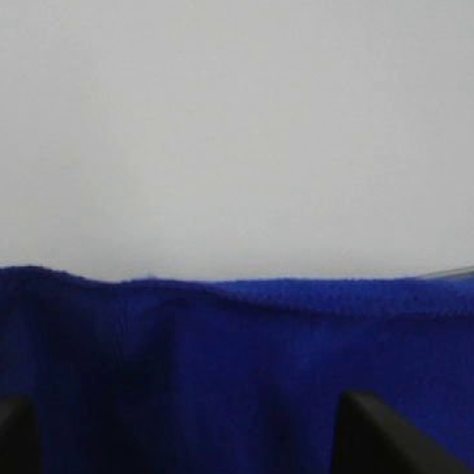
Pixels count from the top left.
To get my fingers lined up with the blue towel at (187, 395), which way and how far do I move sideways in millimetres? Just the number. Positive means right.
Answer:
2
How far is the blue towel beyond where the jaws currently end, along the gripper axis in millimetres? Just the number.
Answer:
47
